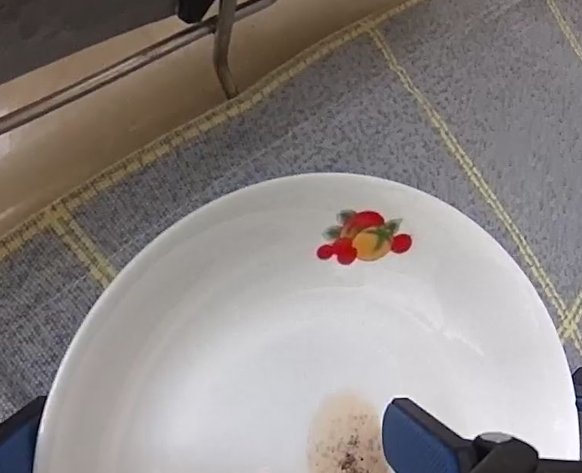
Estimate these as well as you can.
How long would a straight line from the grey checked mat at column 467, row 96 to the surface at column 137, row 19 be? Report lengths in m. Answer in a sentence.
The straight-line distance between the grey checked mat at column 467, row 96 and the surface at column 137, row 19 is 0.165 meters.

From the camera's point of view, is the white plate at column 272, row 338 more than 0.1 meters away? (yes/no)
yes

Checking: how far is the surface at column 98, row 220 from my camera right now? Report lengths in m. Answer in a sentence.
From where the picture was taken, the surface at column 98, row 220 is about 0.167 meters away.

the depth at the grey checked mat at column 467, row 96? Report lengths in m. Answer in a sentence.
The distance from the camera to the grey checked mat at column 467, row 96 comes out to 0.251 meters.

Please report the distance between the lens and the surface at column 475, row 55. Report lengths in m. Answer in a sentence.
From the lens, the surface at column 475, row 55 is about 0.264 meters away.

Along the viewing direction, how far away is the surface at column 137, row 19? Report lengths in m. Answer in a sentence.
The range from the camera to the surface at column 137, row 19 is 0.136 meters.

